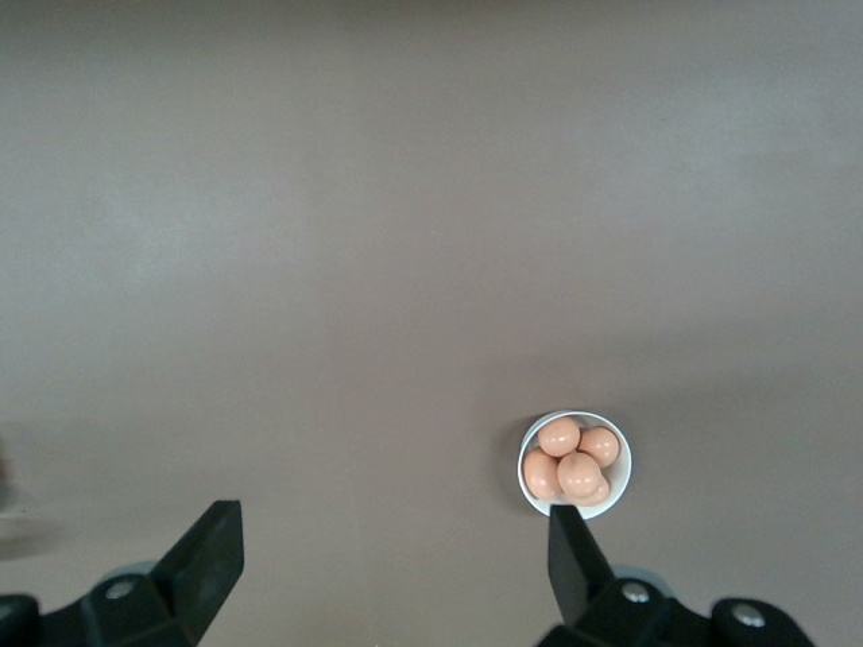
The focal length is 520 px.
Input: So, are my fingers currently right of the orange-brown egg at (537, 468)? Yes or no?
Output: no
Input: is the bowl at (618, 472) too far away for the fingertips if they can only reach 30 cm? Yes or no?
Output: yes
